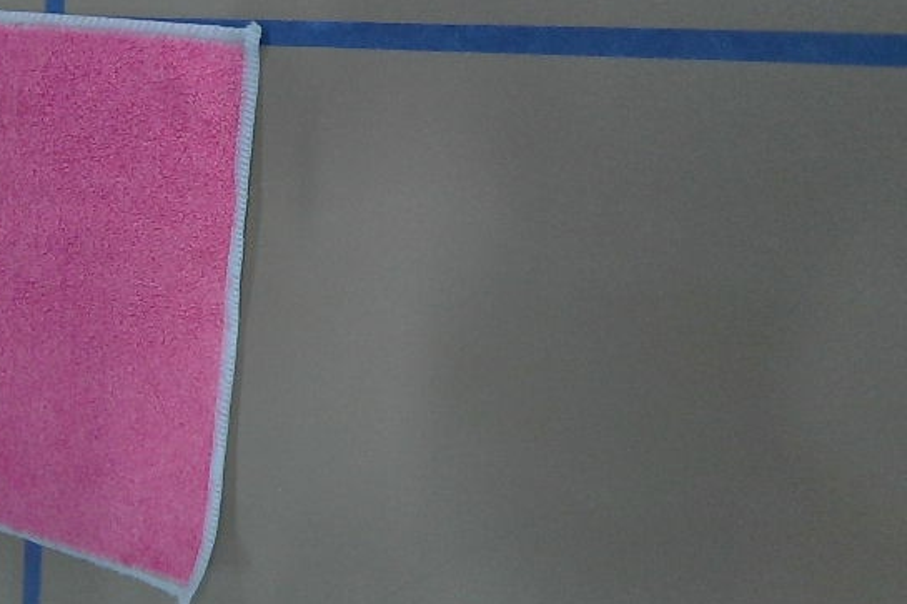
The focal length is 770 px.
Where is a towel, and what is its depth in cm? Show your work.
Pixel: (47, 165)
Edge pixels: (23, 536), (51, 16)
Size in pixels = sqrt((51 - 23)**2 + (536 - 16)**2) = 521 px
Real size ~ 24.1 cm
Distance = focal length * real size / size in pixels = 770 * 24.1 / 521 = 35.6 cm
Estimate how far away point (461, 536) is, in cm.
29.6
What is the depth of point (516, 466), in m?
0.287
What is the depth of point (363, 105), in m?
0.297
